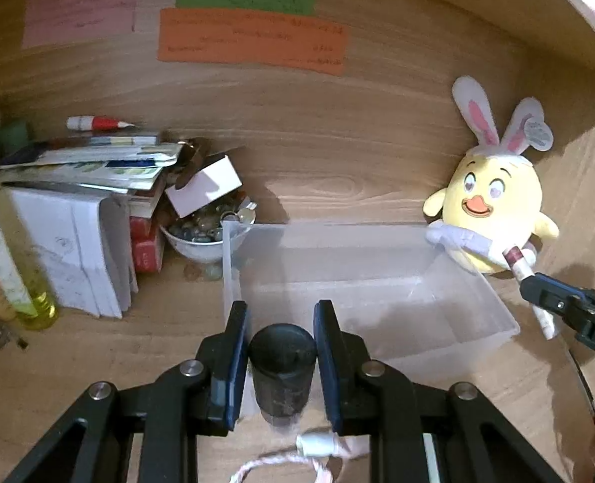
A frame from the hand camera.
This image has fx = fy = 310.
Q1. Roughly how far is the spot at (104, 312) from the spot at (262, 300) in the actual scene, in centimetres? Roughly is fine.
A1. Roughly 16 centimetres.

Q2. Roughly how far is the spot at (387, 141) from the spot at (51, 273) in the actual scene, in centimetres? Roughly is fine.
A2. Roughly 42 centimetres.

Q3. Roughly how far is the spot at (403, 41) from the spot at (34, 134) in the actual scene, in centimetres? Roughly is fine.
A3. Roughly 47 centimetres.

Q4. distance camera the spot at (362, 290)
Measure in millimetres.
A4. 348 millimetres from the camera.

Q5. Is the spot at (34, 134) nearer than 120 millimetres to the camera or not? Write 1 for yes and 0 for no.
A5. 0

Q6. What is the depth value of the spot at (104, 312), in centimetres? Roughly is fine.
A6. I'd say 25 centimetres.

